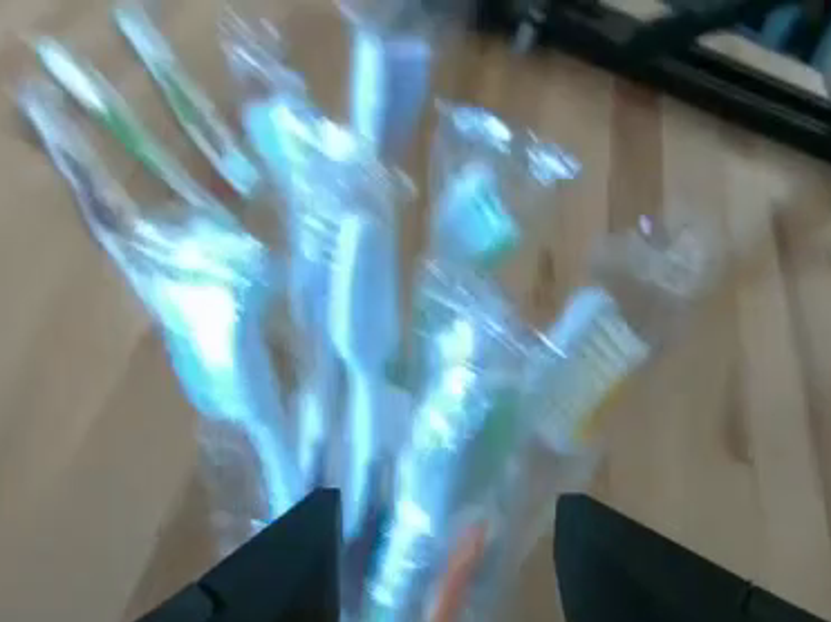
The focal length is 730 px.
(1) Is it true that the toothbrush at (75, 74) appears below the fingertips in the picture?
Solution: no
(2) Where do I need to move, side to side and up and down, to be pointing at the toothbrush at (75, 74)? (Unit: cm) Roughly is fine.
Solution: left by 19 cm, up by 10 cm
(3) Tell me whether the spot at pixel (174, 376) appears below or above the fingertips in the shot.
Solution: above
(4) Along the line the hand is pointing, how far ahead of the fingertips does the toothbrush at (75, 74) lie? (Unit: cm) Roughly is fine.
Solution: 36 cm
